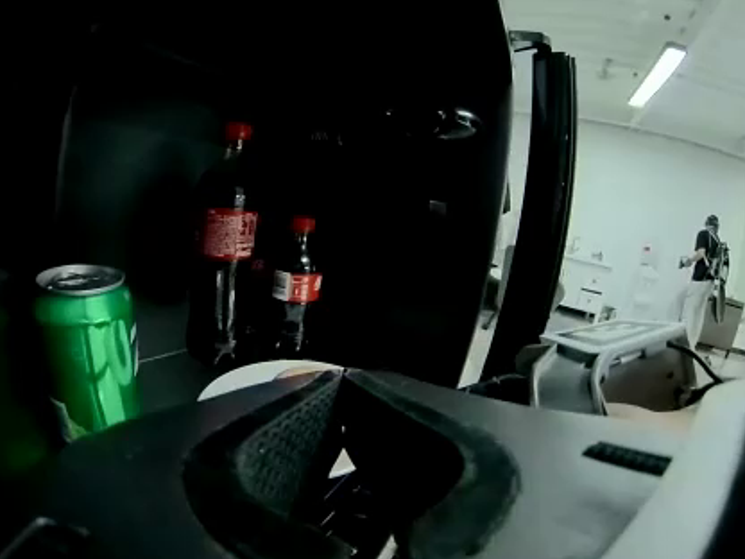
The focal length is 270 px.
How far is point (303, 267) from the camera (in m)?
0.296
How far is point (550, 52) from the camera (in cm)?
20.3
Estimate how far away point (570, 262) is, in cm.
285.0
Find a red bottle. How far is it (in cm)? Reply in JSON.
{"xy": [226, 219], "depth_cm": 22.6}
